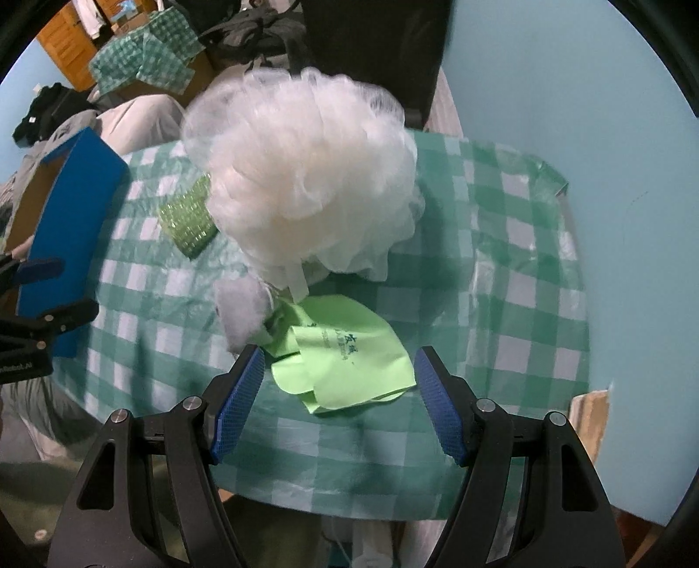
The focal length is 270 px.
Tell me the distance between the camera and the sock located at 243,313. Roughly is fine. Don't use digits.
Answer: Eighteen centimetres
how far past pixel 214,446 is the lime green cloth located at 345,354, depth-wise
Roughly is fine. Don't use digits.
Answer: Thirteen centimetres
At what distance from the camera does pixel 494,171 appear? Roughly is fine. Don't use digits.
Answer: Twenty-four centimetres
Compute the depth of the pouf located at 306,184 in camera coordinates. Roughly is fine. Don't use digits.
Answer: Eleven centimetres
